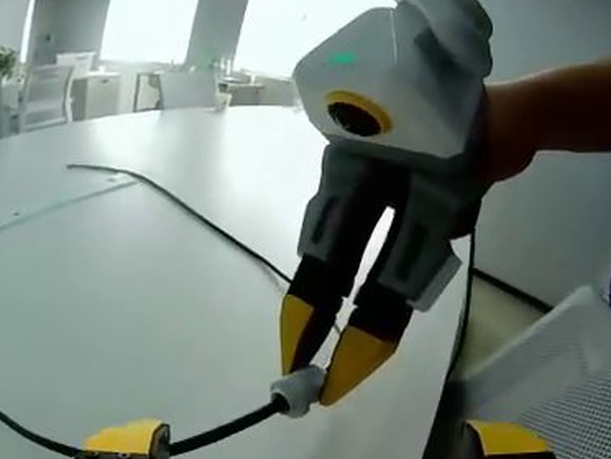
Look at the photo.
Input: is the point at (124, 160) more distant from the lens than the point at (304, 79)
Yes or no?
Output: yes
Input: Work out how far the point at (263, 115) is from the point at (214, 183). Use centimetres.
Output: The distance separating the point at (263, 115) and the point at (214, 183) is roughly 102.2 centimetres.
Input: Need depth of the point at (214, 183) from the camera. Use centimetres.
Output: The distance from the camera to the point at (214, 183) is 64.5 centimetres.
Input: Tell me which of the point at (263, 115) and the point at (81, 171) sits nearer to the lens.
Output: Checking the point at (263, 115) against the point at (81, 171), the one with less depth is the point at (81, 171).
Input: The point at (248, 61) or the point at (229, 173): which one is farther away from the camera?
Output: Out of the point at (248, 61) and the point at (229, 173), the one further from the camera is the point at (248, 61).
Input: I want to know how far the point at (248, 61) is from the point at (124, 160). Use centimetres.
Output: Between the point at (248, 61) and the point at (124, 160), the distance is 264.1 centimetres.
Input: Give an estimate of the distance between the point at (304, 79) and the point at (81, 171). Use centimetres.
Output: The straight-line distance between the point at (304, 79) and the point at (81, 171) is 62.4 centimetres.
